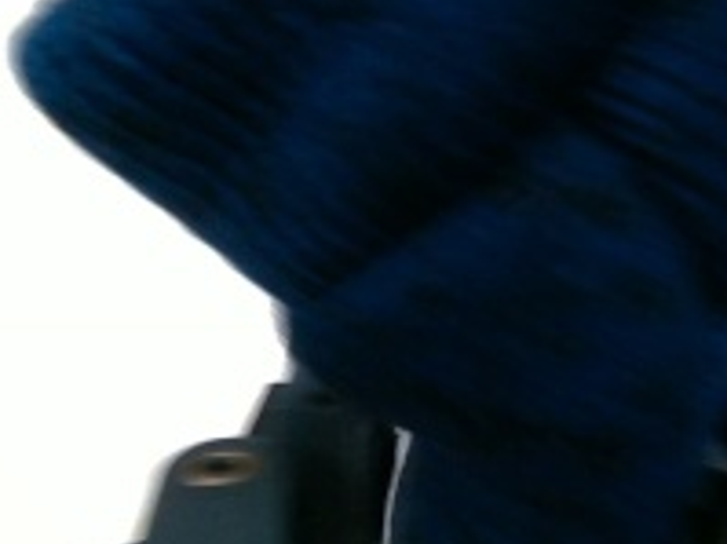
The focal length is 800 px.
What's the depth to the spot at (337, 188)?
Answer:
~6.8 centimetres
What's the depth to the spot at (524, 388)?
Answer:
~6.8 centimetres
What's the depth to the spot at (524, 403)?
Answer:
~6.8 centimetres
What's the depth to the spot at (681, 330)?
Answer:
~6.7 centimetres
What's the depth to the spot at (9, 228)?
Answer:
~27.5 centimetres
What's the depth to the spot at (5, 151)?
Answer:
~30.5 centimetres
